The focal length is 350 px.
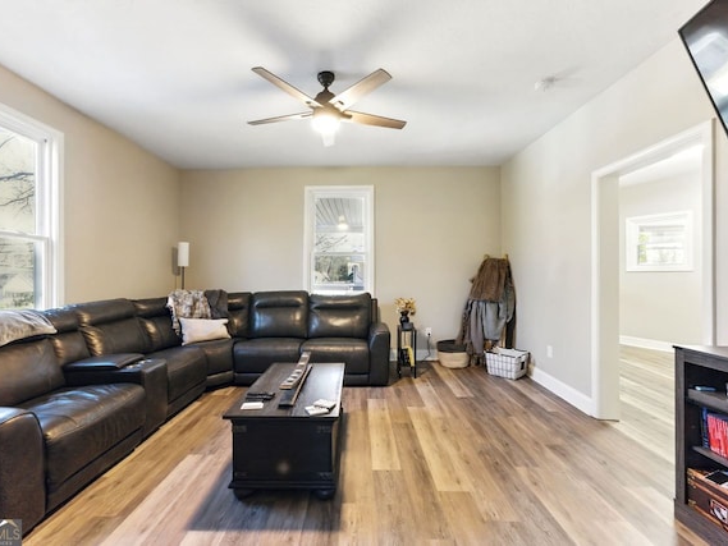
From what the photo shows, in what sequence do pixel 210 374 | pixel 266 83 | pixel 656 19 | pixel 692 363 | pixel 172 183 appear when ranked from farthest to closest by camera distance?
1. pixel 172 183
2. pixel 210 374
3. pixel 266 83
4. pixel 656 19
5. pixel 692 363

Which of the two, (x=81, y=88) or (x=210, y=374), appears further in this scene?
(x=210, y=374)

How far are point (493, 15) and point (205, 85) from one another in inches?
80.8

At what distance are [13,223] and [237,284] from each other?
2552 mm

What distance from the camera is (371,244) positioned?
485cm

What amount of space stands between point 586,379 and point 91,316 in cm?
422

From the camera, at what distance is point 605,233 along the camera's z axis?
2927 millimetres

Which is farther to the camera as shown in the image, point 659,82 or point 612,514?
point 659,82

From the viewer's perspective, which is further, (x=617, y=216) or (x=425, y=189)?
(x=425, y=189)

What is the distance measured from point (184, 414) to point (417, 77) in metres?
3.30

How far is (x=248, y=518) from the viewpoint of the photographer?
5.48 feet

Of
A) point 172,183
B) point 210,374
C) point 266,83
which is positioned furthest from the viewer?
point 172,183

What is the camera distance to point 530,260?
13.4 ft

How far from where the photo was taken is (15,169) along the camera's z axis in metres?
2.57

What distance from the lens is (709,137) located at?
1.98 meters

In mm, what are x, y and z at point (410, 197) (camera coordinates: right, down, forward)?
(635, -1062, 4889)

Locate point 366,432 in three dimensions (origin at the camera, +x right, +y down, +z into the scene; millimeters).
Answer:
(13, 1202, 2605)

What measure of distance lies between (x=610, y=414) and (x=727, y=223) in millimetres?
1718

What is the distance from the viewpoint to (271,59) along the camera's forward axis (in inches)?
91.5

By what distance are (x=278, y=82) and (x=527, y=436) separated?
298 centimetres

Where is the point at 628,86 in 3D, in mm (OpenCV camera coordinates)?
(1911, -1354, 2586)

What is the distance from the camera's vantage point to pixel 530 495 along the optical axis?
191cm

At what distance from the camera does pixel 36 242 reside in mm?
2713
